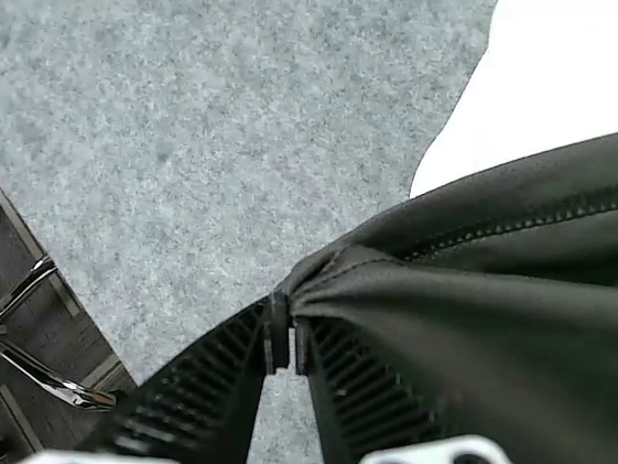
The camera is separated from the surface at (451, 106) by 8.8 in.
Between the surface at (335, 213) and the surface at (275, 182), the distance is 1.4 in.
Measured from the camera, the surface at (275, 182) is 9.7 in away.
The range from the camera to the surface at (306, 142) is 9.6 in.
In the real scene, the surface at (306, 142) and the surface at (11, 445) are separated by 62.7 in, point to point.
